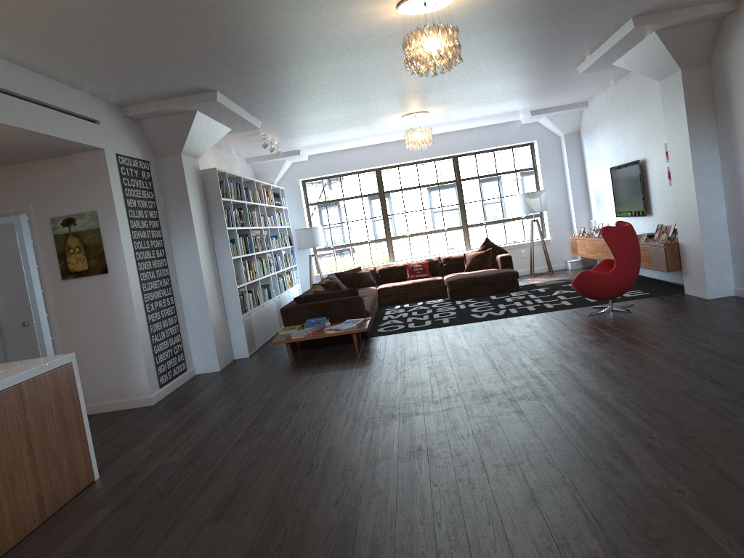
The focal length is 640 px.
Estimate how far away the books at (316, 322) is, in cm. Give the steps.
Edges: (303, 323), (329, 322)
Actual size: about 32.9 cm
Size in pixels = sqrt((329 - 303)^2 + (323 - 322)^2) = 26 px
Distance from the camera = focal length * actual size / size in pixels = 640 * 32.9 / 26 = 809.8 cm
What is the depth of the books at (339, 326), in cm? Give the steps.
Edges: (326, 331), (356, 323)
Actual size: about 36.9 cm
Size in pixels = sqrt((356 - 326)^2 + (331 - 323)^2) = 31 px
Distance from the camera = focal length * actual size / size in pixels = 640 * 36.9 / 31 = 761.8 cm
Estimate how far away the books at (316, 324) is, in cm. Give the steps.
Edges: (303, 326), (330, 322)
Actual size: about 33.6 cm
Size in pixels = sqrt((330 - 303)^2 + (326 - 322)^2) = 27 px
Distance from the camera = focal length * actual size / size in pixels = 640 * 33.6 / 27 = 796.4 cm
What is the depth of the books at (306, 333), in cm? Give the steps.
Edges: (291, 336), (322, 326)
Actual size: about 37.9 cm
Size in pixels = sqrt((322 - 291)^2 + (336 - 326)^2) = 33 px
Distance from the camera = focal length * actual size / size in pixels = 640 * 37.9 / 33 = 735.0 cm
